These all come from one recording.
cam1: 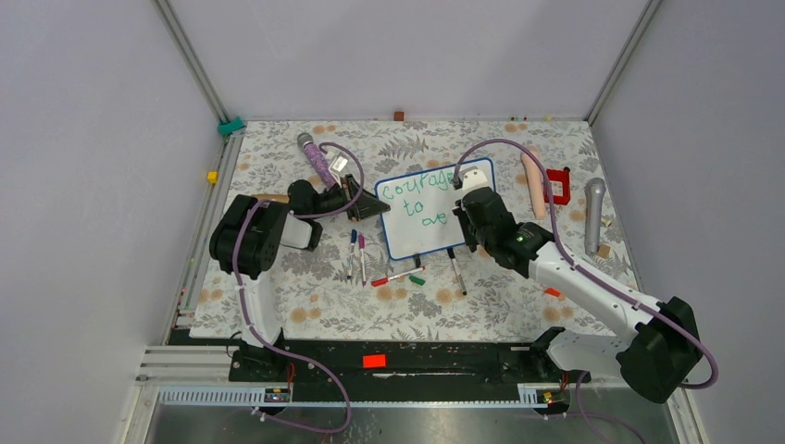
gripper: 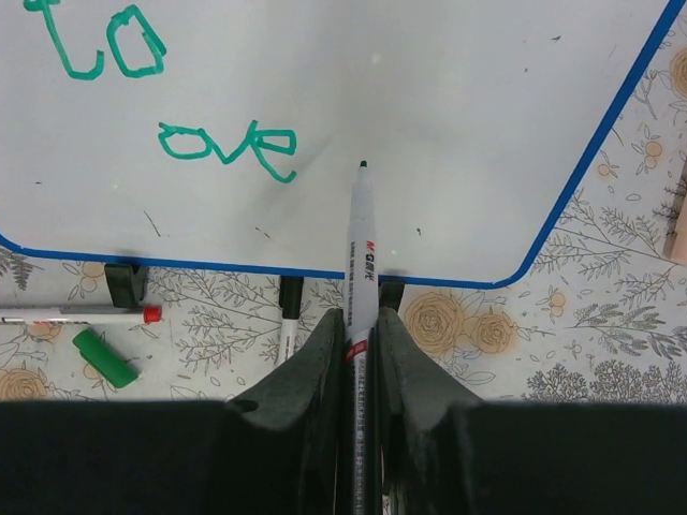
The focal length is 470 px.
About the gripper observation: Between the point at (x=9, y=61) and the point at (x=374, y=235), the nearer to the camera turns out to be the point at (x=374, y=235).
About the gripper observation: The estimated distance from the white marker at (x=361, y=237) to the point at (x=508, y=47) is 0.101 meters.
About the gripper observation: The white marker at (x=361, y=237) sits 0.149 meters from the camera.
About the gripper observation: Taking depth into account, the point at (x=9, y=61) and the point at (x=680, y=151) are 0.400 meters apart.
